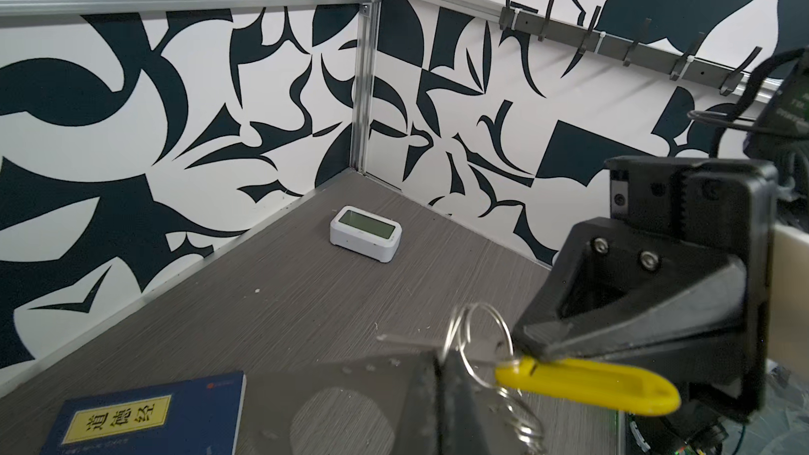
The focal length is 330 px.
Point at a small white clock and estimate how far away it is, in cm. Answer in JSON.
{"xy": [365, 233], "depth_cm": 67.0}
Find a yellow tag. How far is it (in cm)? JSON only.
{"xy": [102, 422], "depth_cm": 38.2}
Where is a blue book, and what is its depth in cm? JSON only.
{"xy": [145, 440], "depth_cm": 37.8}
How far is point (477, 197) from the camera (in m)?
0.856
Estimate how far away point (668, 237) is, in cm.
15.0
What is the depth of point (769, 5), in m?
0.501
